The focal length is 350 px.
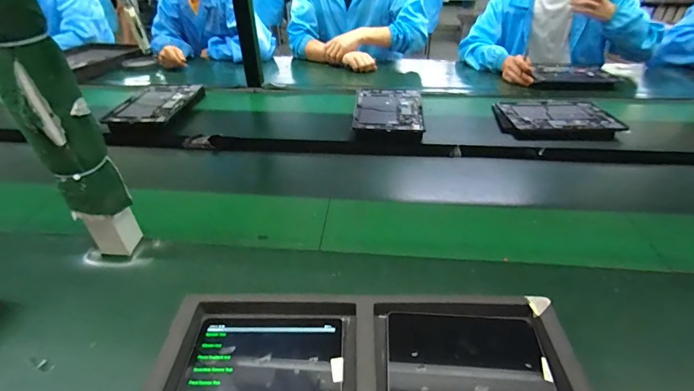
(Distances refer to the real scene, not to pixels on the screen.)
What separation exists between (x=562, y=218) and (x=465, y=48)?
3.022 feet

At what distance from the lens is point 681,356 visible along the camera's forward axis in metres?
0.412

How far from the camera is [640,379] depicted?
1.305ft

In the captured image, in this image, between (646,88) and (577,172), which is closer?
(577,172)

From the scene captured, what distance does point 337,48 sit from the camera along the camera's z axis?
120.7cm

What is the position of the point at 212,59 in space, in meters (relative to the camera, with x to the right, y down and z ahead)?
(-0.503, -0.511, 1.324)

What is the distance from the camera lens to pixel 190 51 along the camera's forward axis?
4.523 ft

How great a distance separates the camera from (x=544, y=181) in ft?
2.225

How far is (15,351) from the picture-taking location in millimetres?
402

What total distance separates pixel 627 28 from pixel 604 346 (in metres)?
1.105

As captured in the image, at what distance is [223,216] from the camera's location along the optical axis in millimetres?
595

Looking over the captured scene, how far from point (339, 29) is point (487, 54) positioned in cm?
54.6

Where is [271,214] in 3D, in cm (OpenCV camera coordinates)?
(-12.7, 3.2, 59.1)

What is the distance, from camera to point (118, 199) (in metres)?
0.457

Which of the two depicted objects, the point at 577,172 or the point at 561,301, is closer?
the point at 561,301

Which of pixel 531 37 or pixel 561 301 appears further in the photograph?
pixel 531 37

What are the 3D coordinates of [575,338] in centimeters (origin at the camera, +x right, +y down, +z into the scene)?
(27.9, 17.4, 43.1)

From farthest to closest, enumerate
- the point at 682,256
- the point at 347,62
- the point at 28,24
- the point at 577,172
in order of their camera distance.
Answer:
1. the point at 347,62
2. the point at 577,172
3. the point at 682,256
4. the point at 28,24

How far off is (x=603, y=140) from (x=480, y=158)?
0.297 meters

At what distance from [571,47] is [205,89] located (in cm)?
125.0

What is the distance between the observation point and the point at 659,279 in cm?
46.6

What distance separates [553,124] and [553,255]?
450mm

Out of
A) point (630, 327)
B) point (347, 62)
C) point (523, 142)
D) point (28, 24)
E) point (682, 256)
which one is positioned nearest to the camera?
point (28, 24)
